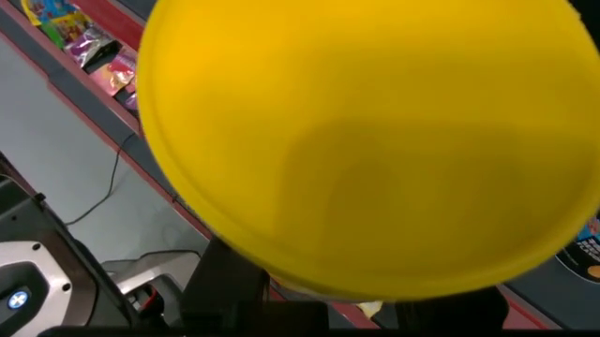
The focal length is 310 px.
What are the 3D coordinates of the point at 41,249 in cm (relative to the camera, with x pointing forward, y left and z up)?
(33.4, 28.4, -8.8)

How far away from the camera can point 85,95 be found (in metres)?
1.221

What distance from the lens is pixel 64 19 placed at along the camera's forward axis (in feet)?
2.815

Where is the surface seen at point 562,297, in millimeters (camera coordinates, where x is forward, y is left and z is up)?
(249, -213, -104)

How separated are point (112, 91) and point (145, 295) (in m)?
0.573

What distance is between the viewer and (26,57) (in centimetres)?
130.7

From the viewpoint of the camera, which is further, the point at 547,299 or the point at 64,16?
the point at 64,16

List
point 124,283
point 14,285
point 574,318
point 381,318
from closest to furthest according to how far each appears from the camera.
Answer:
point 574,318
point 14,285
point 381,318
point 124,283

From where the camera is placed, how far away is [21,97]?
4.170 ft

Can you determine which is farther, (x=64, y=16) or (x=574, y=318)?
(x=64, y=16)

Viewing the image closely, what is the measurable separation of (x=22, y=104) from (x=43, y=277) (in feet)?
4.381

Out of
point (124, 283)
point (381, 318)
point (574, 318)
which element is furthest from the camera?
point (124, 283)

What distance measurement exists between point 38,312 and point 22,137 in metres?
1.253

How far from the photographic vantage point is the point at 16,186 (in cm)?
35.3

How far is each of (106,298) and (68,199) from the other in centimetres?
103.4

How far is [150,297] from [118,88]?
0.585m

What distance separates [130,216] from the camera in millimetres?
1153

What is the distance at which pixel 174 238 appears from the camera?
1129 millimetres

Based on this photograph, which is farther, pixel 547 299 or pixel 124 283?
pixel 124 283

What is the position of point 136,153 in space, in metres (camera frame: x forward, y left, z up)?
(1.159, 0.623, 0.062)

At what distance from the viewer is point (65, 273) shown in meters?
0.335

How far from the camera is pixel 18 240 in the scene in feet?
1.100

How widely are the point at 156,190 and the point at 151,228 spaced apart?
145 millimetres
